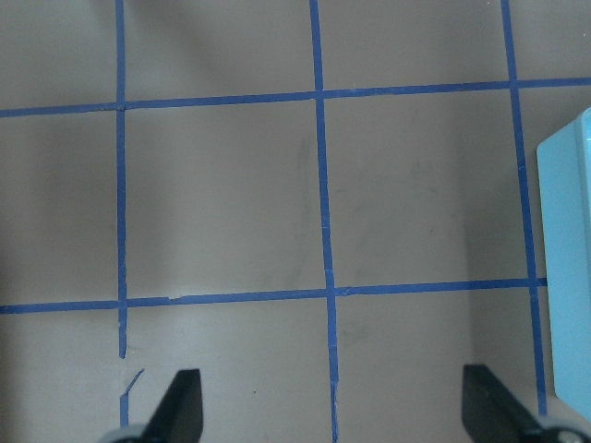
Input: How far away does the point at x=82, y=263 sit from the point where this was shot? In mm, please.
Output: 512mm
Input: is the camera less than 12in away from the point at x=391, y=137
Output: no
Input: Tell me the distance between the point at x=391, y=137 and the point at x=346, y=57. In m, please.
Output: 0.113m
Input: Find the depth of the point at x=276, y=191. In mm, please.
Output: 515mm
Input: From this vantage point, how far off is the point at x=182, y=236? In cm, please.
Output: 51.3cm
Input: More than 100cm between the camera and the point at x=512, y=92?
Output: no
